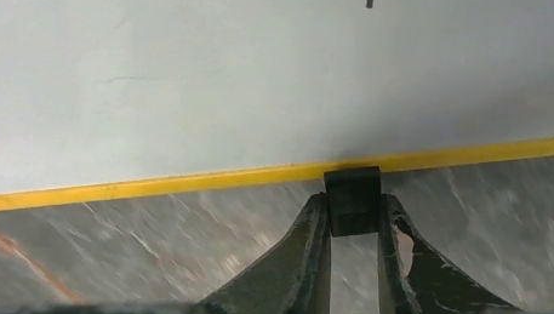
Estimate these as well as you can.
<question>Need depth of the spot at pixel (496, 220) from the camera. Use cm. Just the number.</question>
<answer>15.1</answer>
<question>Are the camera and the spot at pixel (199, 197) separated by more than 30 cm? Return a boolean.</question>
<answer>False</answer>
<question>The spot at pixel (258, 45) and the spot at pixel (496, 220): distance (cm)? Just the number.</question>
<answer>8.7</answer>
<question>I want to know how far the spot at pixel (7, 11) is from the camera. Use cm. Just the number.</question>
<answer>15.8</answer>
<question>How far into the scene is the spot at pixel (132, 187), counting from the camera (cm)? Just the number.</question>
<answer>16.8</answer>
